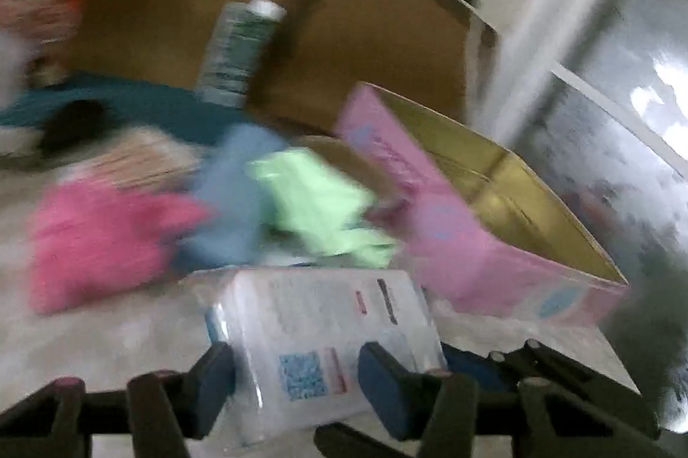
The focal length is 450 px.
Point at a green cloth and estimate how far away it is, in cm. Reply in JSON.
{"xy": [323, 210], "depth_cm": 27.6}
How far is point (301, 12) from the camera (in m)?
0.478
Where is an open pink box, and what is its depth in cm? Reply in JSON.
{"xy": [490, 258], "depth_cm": 28.9}
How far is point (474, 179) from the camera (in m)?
0.627
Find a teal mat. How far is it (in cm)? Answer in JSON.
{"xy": [150, 103], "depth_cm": 40.7}
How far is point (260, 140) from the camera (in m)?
0.307
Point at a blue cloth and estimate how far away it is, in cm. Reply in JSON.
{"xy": [228, 192], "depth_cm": 26.0}
